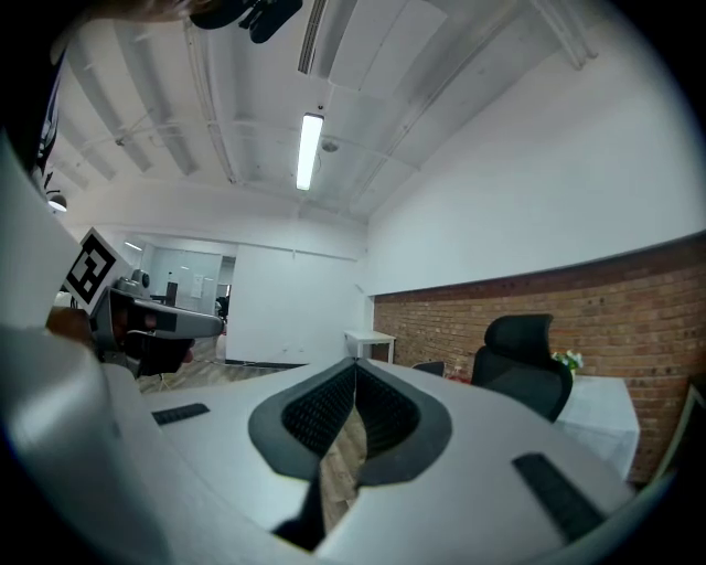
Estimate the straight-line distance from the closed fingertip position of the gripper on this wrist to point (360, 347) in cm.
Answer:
216.4

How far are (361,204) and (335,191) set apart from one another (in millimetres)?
524

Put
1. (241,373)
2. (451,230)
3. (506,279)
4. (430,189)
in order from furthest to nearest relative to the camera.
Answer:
(241,373), (430,189), (451,230), (506,279)

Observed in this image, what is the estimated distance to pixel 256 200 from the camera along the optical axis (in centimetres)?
269.0

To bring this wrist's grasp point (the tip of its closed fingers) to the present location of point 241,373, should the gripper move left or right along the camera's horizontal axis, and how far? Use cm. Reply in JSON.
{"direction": "left", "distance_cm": 170.0}

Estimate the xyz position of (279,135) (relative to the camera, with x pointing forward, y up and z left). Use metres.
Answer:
(1.712, 1.938, 1.036)

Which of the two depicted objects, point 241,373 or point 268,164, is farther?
point 268,164

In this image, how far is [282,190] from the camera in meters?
2.796

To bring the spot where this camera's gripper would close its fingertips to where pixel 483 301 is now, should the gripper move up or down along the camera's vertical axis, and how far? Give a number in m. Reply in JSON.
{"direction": "down", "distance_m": 0.141}

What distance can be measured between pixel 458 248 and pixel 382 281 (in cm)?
137.5

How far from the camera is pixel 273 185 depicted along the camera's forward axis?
8.929ft

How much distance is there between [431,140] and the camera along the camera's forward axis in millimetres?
1472

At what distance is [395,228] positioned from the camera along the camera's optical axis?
235.4 cm

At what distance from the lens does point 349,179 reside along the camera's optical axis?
2474mm

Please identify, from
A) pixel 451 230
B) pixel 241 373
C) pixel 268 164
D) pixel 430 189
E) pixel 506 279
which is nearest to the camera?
pixel 506 279

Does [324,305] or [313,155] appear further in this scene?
[324,305]

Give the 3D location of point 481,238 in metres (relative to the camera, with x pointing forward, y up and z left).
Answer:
(1.128, 0.317, -0.999)

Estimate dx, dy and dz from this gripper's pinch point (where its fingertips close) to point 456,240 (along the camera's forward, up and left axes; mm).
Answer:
(1263, 406, -919)

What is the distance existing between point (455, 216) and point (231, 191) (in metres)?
3.707

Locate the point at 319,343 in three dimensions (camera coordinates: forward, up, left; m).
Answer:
(2.721, -1.125, 0.638)

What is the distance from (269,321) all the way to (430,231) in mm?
2679

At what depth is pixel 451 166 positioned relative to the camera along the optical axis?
1394mm

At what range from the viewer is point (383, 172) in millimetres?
2114

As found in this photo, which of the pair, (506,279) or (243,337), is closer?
(506,279)

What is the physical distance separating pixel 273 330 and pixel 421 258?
2476 mm

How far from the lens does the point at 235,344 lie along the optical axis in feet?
7.387

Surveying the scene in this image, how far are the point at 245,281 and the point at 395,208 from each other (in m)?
2.699
